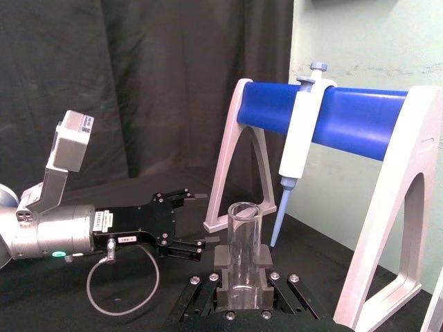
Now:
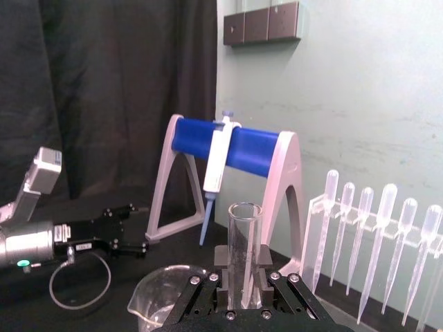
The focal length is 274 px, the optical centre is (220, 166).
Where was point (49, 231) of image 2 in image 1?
[87, 218]
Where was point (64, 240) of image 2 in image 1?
[105, 230]
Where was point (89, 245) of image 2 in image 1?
[134, 238]
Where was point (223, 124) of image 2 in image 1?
[312, 82]
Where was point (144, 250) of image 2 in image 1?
[199, 250]
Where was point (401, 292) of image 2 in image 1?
out of view
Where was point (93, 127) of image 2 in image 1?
[152, 101]
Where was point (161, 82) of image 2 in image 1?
[226, 48]
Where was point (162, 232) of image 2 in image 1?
[223, 222]
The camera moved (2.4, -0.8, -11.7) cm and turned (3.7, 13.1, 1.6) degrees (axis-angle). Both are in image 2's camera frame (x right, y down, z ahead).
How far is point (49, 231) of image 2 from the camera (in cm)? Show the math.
In image 1: (87, 218)
Lens distortion: small
Corrected for the turn = (87, 218) rotated by (-3.7, -13.1, -1.6) degrees = (-3, 252)
Disparity in x = -3 − 49 = -52 px
Pixels from centre = -3 − 220 = -223 px
Depth = (focal length × move right − pixels from centre × move ahead) ÷ disparity = (274 × 2.4 − (-223) × (-11.7)) ÷ (-52) = (657.6 − 2609.1) ÷ (-52) = -1951.5 ÷ (-52) = 37.5 cm
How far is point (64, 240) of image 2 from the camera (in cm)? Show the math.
In image 1: (105, 230)
Lens distortion: small
Corrected for the turn = (105, 230) rotated by (-3.7, -13.1, -1.6) degrees = (21, 264)
Disparity in x = 21 − 64 = -43 px
Pixels from centre = 21 − 220 = -199 px
Depth = (focal length × move right − pixels from centre × move ahead) ÷ disparity = (274 × 2.4 − (-199) × (-11.7)) ÷ (-43) = (657.6 − 2328.3) ÷ (-43) = -1670.7 ÷ (-43) = 38.9 cm
